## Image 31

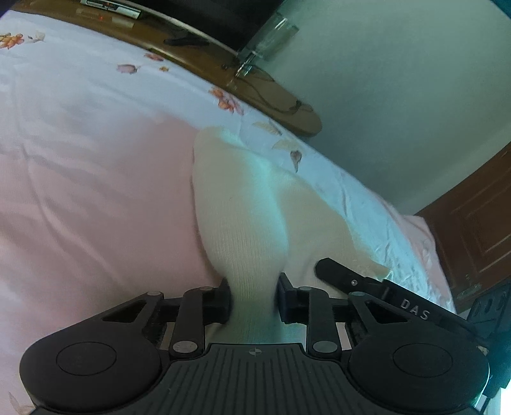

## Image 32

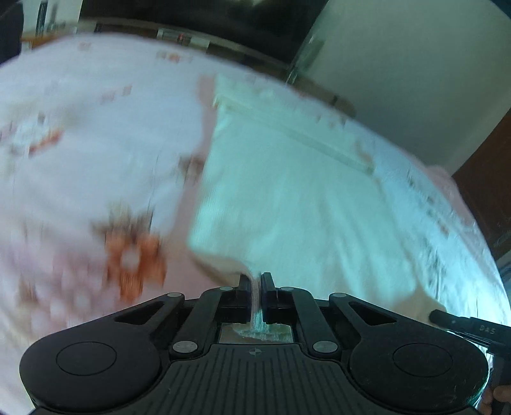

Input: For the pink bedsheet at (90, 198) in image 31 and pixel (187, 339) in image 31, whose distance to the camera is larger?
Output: pink bedsheet at (90, 198) in image 31
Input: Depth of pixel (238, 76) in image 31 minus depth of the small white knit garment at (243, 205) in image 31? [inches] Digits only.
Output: 21.7
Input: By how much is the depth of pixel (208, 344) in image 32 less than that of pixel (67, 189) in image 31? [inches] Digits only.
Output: 2.7
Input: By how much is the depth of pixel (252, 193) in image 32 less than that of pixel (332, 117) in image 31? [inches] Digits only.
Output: 32.8
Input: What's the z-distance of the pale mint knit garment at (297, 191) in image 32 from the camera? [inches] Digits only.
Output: 12.6
